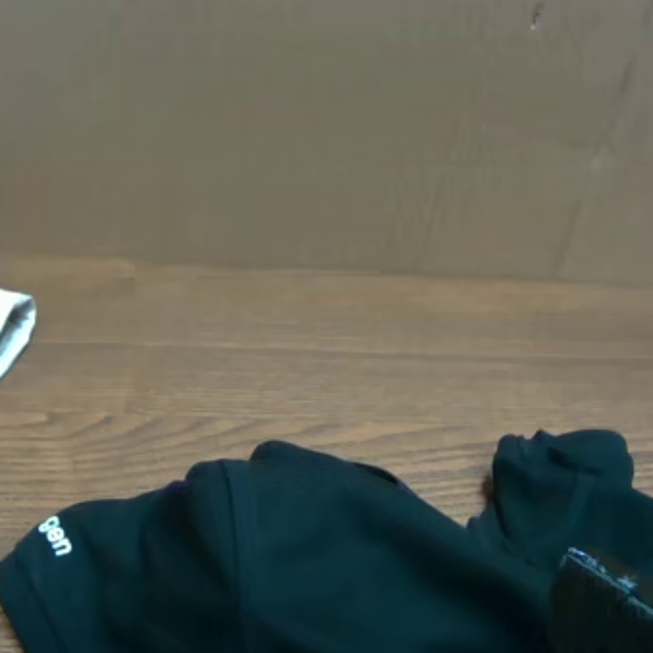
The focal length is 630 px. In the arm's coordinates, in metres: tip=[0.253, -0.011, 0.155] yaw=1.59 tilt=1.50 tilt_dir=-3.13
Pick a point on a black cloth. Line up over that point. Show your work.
Black cloth: at (278, 576)
Where the gripper would land: below the picture
Offset right in the picture ≈ 0.016 m
Offset up in the picture ≈ 0.080 m
Picture right, in the arm's axes = (cos(yaw), sin(yaw)) = (cos(1.59), sin(1.59)) = (-0.019, 1.000)
Picture up, in the arm's axes = (-sin(yaw), cos(yaw)) = (-1.000, -0.019)
Move = offset right * picture right + offset up * picture up = 0.016 * (-0.019, 1.000) + 0.080 * (-1.000, -0.019) = (-0.080, 0.014) m
New position = tip + move = (0.253, -0.011) + (-0.080, 0.014) = (0.173, 0.003) m
Distance to move = sqrt((-0.080)^2 + 0.014^2) = 0.081 m
Lined up before moving (within 0.02 m)? 0.081 >= 0.02, so no
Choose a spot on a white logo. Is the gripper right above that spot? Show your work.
White logo: at (51, 526)
Where the gripper would land: below the picture
Offset right in the picture ≈ -0.080 m
Offset up in the picture ≈ 0.135 m
Picture right, in the arm's axes = (cos(yaw), sin(yaw)) = (cos(1.59), sin(1.59)) = (-0.019, 1.000)
Picture up, in the arm's axes = (-sin(yaw), cos(yaw)) = (-1.000, -0.019)
Move = offset right * picture right + offset up * picture up = -0.080 * (-0.019, 1.000) + 0.135 * (-1.000, -0.019) = (-0.133, -0.083) m
New position = tip + move = (0.253, -0.011) + (-0.133, -0.083) = (0.120, -0.094) m
Distance to move = sqrt((-0.133)^2 + (-0.083)^2) = 0.157 m
Lined up (within 0.02 m)? 0.157 >= 0.02, so no
